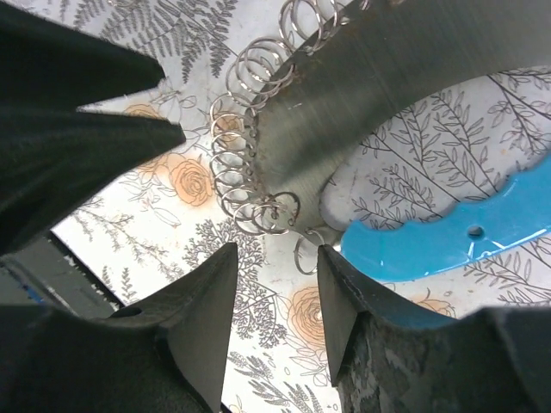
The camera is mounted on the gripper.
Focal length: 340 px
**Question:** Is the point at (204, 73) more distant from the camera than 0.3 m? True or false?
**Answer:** false

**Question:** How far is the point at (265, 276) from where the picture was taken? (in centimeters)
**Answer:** 19.2 cm

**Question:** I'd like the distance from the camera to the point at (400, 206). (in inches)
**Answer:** 6.1 in

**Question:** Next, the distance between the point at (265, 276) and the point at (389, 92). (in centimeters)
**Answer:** 11.4 cm

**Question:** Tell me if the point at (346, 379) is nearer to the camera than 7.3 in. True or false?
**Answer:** true

